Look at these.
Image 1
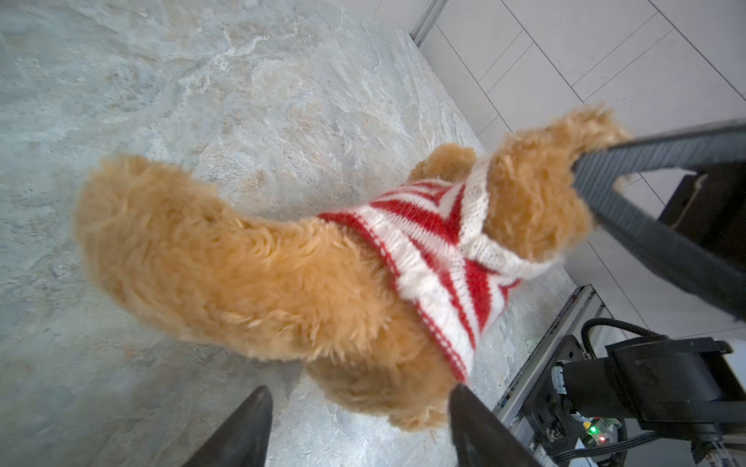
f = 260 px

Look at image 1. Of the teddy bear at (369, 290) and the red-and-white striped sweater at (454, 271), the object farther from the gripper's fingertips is the red-and-white striped sweater.
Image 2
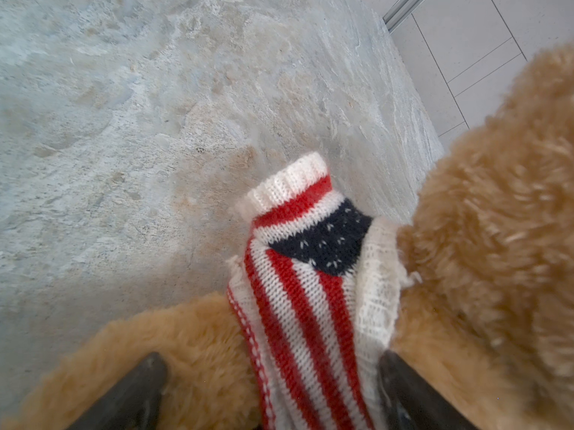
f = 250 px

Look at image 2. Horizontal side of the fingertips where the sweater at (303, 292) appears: right
